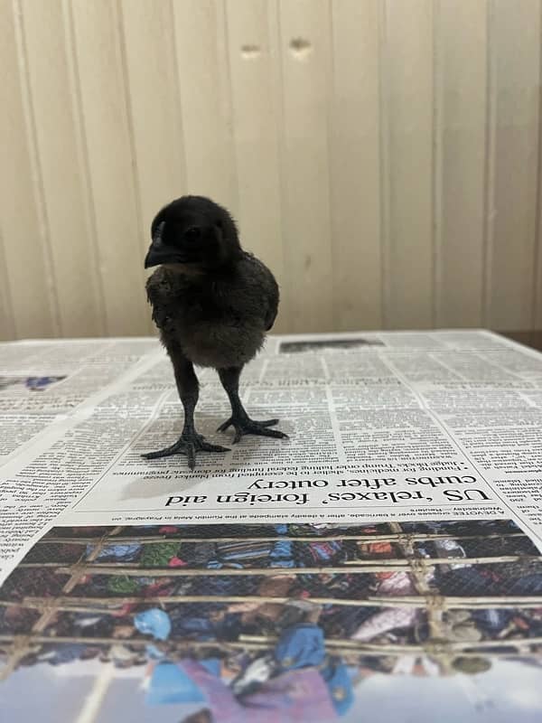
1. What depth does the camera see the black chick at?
302 mm.
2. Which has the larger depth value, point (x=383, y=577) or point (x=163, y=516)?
Point (x=163, y=516).
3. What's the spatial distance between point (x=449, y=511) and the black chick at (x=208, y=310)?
125 mm.
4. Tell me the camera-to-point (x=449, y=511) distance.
256 mm.
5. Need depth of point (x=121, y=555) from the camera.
239 mm.
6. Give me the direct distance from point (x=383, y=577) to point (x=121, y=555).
85 mm.
